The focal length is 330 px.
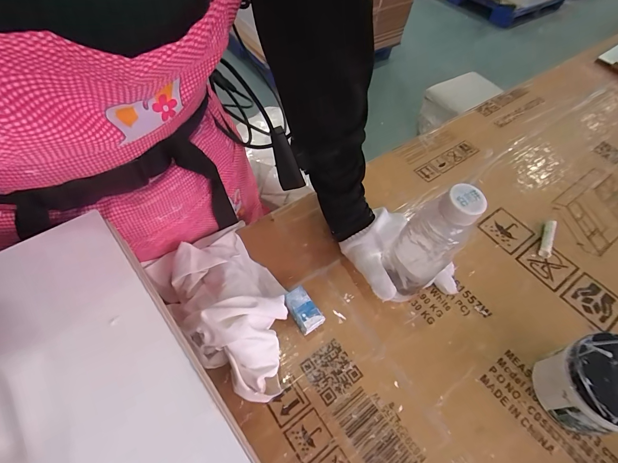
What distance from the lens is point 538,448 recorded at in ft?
1.060

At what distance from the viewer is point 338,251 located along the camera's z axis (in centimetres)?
44.0

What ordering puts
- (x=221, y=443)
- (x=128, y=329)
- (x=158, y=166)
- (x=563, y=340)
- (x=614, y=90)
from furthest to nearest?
(x=614, y=90)
(x=563, y=340)
(x=158, y=166)
(x=128, y=329)
(x=221, y=443)

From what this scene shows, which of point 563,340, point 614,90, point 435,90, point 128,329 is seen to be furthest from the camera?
point 435,90

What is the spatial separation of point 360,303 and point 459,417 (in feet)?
0.501

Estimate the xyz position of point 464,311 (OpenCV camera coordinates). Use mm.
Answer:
(189, 97, 396)

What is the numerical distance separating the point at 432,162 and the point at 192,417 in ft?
1.611

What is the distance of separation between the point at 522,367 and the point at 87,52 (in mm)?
465

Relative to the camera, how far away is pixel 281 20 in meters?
0.264

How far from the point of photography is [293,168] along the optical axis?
0.374m

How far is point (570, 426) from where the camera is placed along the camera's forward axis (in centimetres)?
32.2

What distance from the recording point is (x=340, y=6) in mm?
244

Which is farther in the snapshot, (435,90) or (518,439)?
(435,90)

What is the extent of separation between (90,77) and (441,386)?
0.398 m

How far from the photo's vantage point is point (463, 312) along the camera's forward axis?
1.297ft

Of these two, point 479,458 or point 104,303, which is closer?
point 104,303

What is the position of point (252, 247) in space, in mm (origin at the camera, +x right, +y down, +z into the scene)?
(-73, 21, 422)

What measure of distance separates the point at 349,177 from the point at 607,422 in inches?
12.84

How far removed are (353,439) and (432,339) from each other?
0.139 meters

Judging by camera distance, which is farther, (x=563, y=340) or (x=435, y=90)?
(x=435, y=90)

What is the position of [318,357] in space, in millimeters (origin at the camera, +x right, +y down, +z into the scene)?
(11, 139, 361)

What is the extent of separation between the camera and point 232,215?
448 millimetres

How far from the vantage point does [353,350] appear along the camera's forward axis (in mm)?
366
